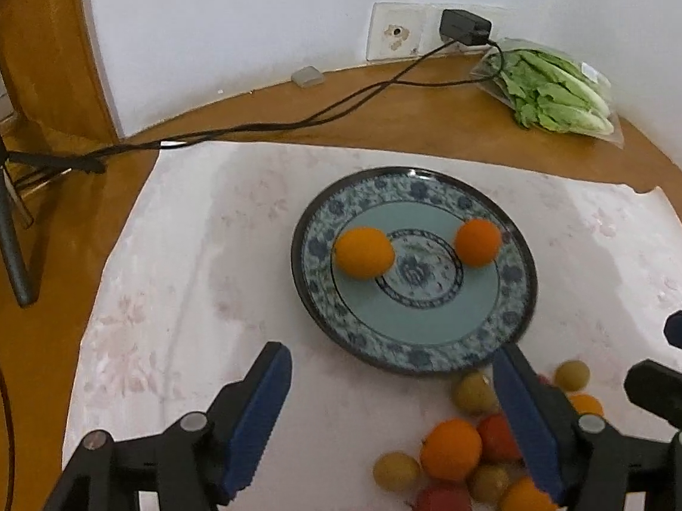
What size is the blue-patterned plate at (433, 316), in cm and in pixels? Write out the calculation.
True size ~ 17.4 cm
Edge pixels: (294, 231), (533, 311)
Apparent size = sqrt((533 - 294)**2 + (311 - 231)**2) = 252 px
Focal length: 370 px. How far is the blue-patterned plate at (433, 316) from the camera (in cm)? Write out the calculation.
Depth = focal length * true size / apparent size = 370 * 17.4 / 252 = 25.5 cm
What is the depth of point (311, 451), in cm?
18.1
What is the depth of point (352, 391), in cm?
20.6
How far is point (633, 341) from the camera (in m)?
0.258
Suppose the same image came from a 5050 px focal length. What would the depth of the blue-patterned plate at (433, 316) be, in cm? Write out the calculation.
Depth = focal length * true size / apparent size = 5050 * 17.4 / 252 = 348.7 cm
